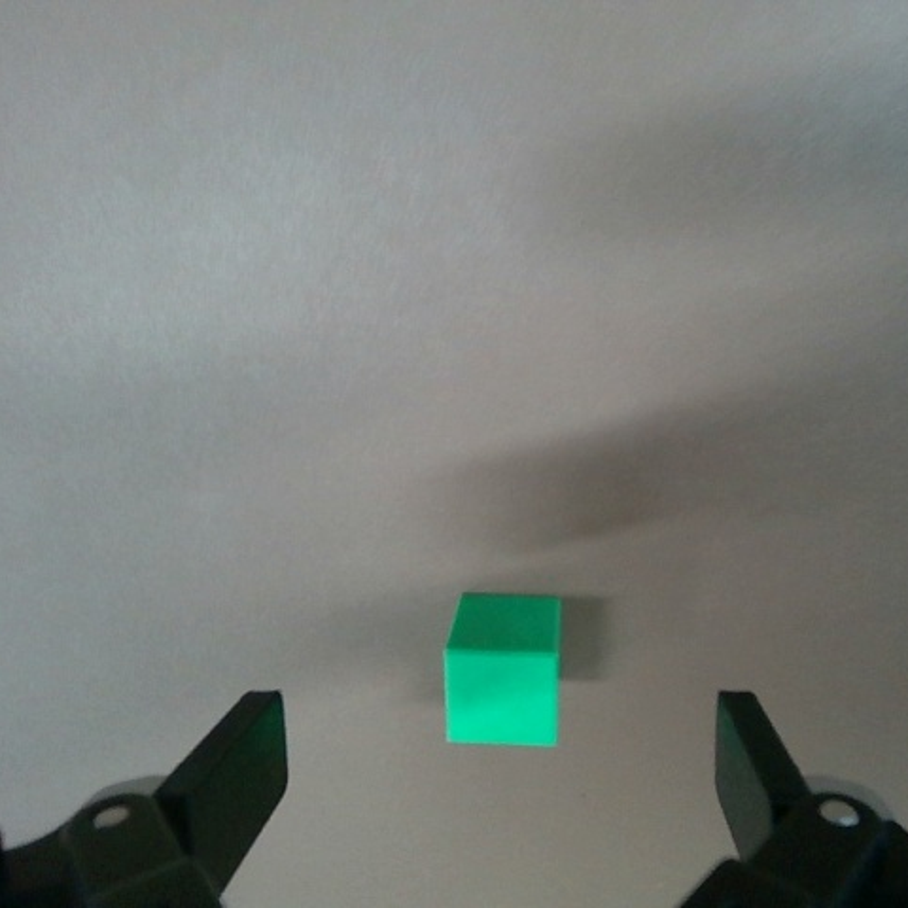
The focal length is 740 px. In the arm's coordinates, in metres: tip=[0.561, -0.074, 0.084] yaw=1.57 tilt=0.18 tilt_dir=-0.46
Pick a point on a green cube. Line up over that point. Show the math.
Green cube: at (502, 647)
Spot straight below the gripper: (535, 594)
Gap right in the picture ≈ -0.009 m
Gap up in the picture ≈ -0.008 m
Picture right, in the arm's axes = (cos(yaw), sin(yaw)) = (cos(1.57), sin(1.57)) = (0.001, 1.000)
Picture up, in the arm's axes = (-sin(yaw), cos(yaw)) = (-1.000, 0.001)
Move = gap right * picture right + gap up * picture up = -0.009 * (0.001, 1.000) + (-0.008) * (-1.000, 0.001) = (0.008, -0.009) m
Target = tip + move = (0.561, -0.074) + (0.008, -0.009) = (0.569, -0.083) m
Distance to move = sqrt(0.008^2 + (-0.009)^2) = 0.012 m
Lined up to begin with (within 0.02 m)? 0.012 < 0.02, so yes
